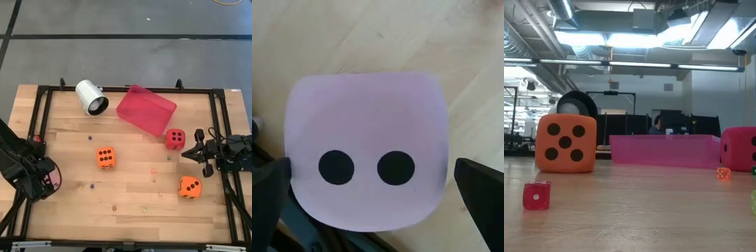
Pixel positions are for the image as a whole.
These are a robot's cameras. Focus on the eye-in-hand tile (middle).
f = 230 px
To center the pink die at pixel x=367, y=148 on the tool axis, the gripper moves 2 mm to the left and 9 mm up.
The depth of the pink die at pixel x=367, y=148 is 109 mm.
